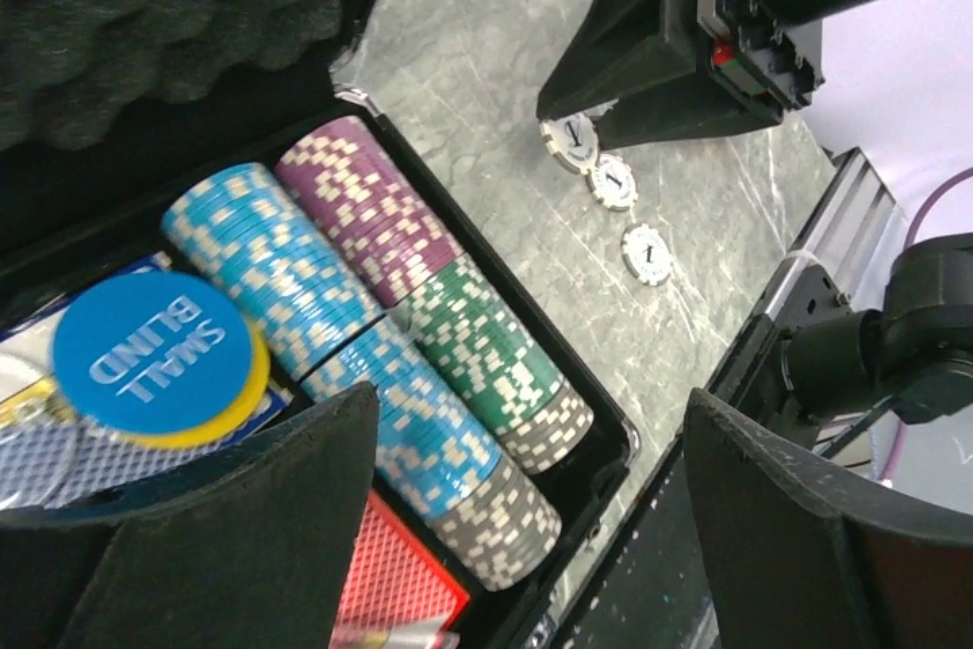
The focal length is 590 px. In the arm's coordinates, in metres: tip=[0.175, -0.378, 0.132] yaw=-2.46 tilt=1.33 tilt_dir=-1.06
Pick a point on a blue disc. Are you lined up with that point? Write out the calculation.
Blue disc: pixel (152, 352)
Where the gripper would land if it went straight down: (423, 441)
Offset right in the picture ≈ -0.084 m
Offset up in the picture ≈ 0.017 m
Picture right, in the arm's axes = (cos(yaw), sin(yaw)) = (cos(-2.46), sin(-2.46)) = (-0.777, -0.630)
Picture up, in the arm's axes = (-sin(yaw), cos(yaw)) = (0.630, -0.777)
Move = offset right · picture right + offset up · picture up = -0.084 · (-0.777, -0.630) + 0.017 · (0.630, -0.777) = (0.076, 0.040) m
Target = tip + move = (0.175, -0.378) + (0.076, 0.040) = (0.251, -0.338) m
Distance to move = √(0.076² + 0.040²) = 0.086 m
Lined up (within 0.02 m)? 0.086 ≥ 0.02, so no
